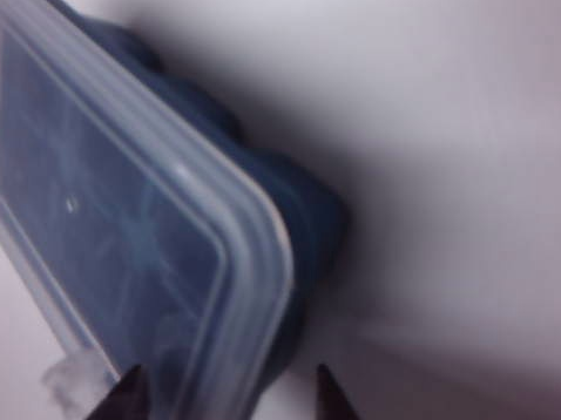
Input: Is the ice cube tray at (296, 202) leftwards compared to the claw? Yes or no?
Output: no
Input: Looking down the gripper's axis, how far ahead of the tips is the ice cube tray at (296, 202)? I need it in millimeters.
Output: 17
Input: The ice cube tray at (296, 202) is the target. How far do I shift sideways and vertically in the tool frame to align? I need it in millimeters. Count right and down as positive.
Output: 12, -25
